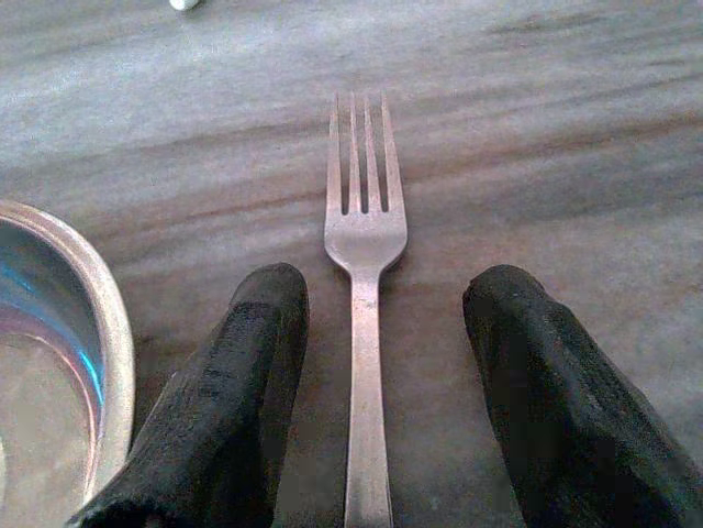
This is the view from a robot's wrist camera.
Prompt: Check if the fork at (365, 235) is closer to camera than the spot at (462, 52).
Response: Yes.

Prompt: Let me know the depth of the steel dish at (54, 330). Give it in millimetres. Leave out the unit.
Response: 104

Prompt: Quick one: depth of the spot at (436, 312) in millimetres? Leave out the unit.
Response: 101

Prompt: If I'm looking through this camera, how far away is the spot at (23, 361) in millimetres? Leave out the unit.
Response: 105

Prompt: Give me the depth of the spot at (324, 432). Give it in millimetres. Leave out the unit.
Response: 87

Prompt: The spot at (462, 52) and the fork at (365, 235): distance in millimetres? Leave out the unit.
Response: 94

Prompt: Which one's further back, the spot at (476, 149) or the spot at (291, 328)?
Response: spot at (476, 149)

Prompt: Estimate the true distance between the spot at (324, 432) and the steel dish at (54, 330). Give it in millimetres. Leave out the unit.
Response: 69

